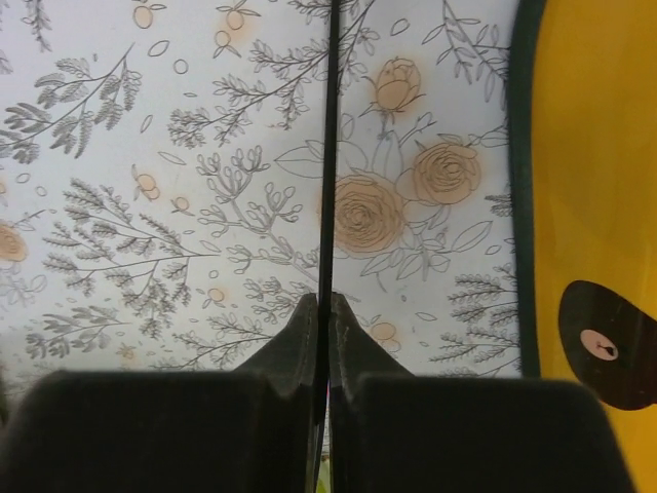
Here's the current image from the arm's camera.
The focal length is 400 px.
Input: Of the point at column 345, row 277 and the point at column 600, row 415, which has the smaller depth?
Output: point at column 600, row 415
Input: Is it the point at column 609, row 54 or the point at column 276, row 158 that's farther from the camera?
Output: point at column 276, row 158
Input: what is the distance from camera to the point at column 113, row 299 minus the distance to the point at column 61, row 37
Report lengths in inches. Digits only.
Output: 2.8
Input: Tell me the distance from the camera to the point at column 110, row 122. Report lengths in inches. Digits only.
Output: 7.4
